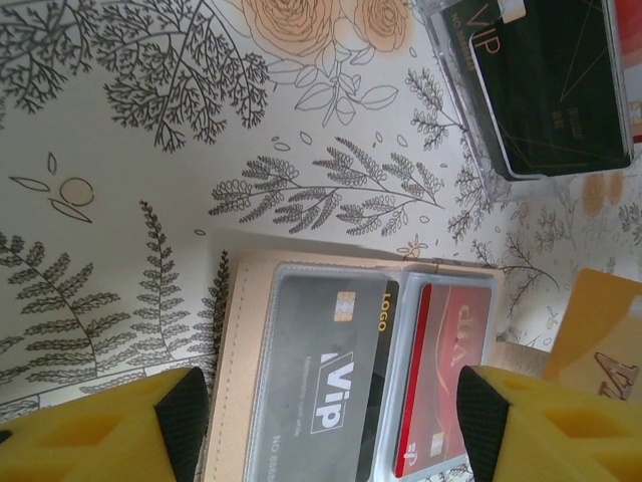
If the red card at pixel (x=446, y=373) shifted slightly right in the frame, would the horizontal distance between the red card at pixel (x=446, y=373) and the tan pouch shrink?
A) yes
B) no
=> B)
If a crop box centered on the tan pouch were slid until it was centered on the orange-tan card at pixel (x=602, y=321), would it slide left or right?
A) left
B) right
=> B)
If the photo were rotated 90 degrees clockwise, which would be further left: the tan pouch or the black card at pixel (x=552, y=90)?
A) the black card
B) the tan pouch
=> B)
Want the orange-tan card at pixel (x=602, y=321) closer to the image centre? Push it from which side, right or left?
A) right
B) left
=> A)
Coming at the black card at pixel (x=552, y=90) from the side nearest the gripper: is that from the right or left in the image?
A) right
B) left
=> B)
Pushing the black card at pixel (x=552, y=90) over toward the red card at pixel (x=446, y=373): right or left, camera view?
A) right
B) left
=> B)
